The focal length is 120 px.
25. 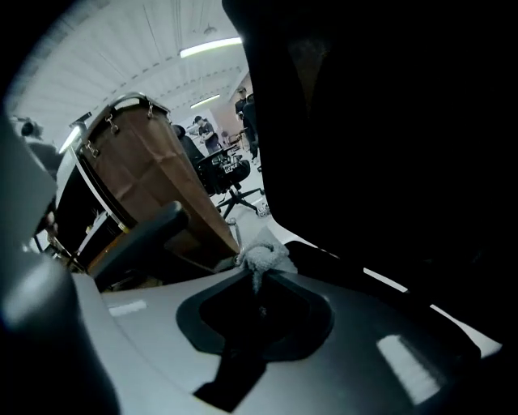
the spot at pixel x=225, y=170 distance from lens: 981 mm
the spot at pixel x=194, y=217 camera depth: 503 mm
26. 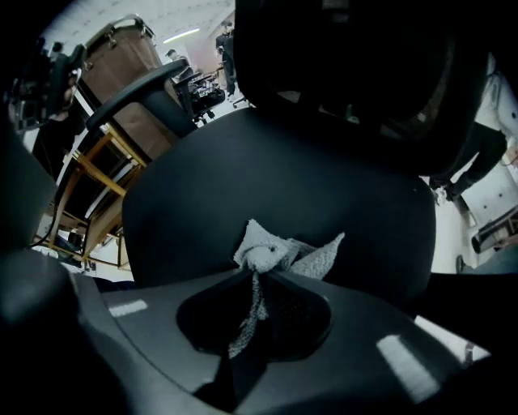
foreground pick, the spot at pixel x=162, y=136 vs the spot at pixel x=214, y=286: The spot at pixel x=214, y=286
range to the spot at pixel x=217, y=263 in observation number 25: 682 mm
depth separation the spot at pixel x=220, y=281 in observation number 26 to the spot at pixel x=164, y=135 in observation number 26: 411 mm
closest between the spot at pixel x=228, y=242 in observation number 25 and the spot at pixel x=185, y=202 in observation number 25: The spot at pixel x=185, y=202 in observation number 25
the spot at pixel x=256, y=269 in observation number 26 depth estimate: 98 mm
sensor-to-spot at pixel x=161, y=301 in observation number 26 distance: 47 mm
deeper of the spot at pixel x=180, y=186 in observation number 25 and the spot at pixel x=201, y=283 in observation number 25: The spot at pixel x=180, y=186 in observation number 25
